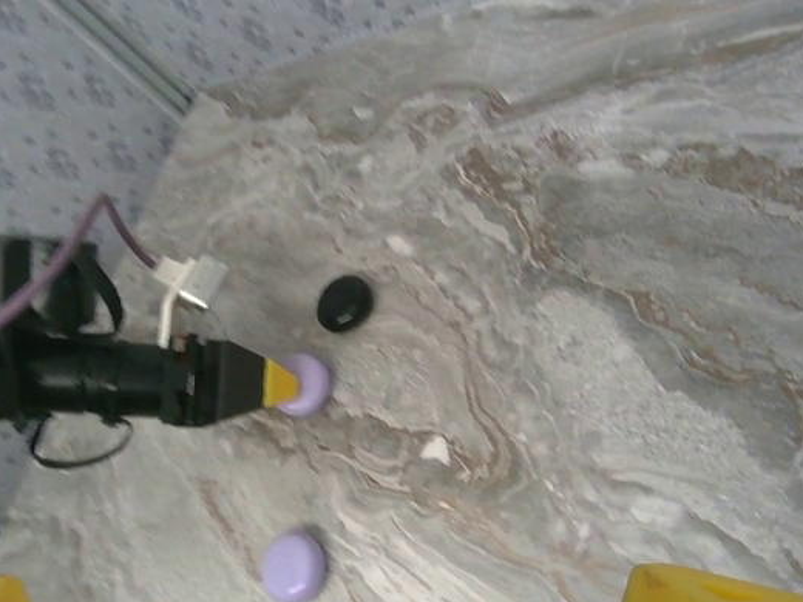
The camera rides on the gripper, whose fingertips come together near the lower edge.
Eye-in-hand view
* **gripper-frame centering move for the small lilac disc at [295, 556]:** Left 17 millimetres, down 220 millimetres
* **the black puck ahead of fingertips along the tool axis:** 388 millimetres
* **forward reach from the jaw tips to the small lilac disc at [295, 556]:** 251 millimetres
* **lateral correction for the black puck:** Right 21 millimetres
